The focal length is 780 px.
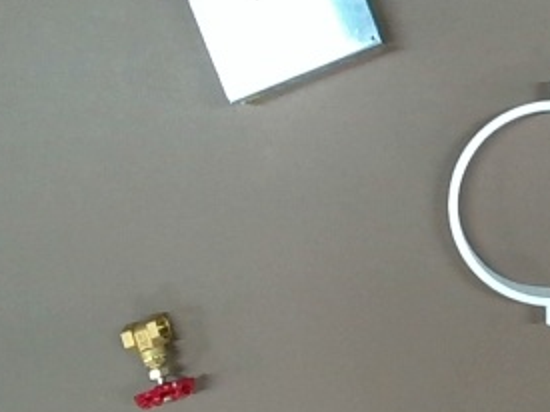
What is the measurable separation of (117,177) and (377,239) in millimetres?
230

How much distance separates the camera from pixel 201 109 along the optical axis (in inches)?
26.66

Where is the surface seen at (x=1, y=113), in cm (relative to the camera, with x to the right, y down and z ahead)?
(-22.9, -7.9, 72.0)

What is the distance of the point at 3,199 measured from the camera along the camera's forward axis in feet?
2.394

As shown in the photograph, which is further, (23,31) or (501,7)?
(23,31)

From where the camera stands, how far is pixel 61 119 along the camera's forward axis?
708 millimetres

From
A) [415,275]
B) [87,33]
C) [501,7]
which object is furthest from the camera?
[87,33]

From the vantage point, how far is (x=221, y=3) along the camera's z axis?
2.041ft

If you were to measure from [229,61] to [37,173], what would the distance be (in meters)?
0.209

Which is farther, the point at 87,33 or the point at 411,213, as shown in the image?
the point at 87,33

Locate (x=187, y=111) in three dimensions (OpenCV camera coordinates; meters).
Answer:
(-0.071, -0.080, 0.680)

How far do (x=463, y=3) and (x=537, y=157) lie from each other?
0.456ft

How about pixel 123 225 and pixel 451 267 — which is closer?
pixel 451 267

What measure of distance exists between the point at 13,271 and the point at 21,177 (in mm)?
84

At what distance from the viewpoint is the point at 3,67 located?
2.342 feet

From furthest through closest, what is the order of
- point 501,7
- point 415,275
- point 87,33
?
point 87,33 → point 415,275 → point 501,7

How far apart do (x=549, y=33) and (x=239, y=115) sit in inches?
10.44

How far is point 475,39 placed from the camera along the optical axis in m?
0.614

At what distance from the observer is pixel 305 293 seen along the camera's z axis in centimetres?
67.6

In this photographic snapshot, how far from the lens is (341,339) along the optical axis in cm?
67.3

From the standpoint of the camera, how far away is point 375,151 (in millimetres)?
645

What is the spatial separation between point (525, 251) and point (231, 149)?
26.2cm

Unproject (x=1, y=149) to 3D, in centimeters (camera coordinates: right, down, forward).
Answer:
(-23.1, -4.9, 72.4)
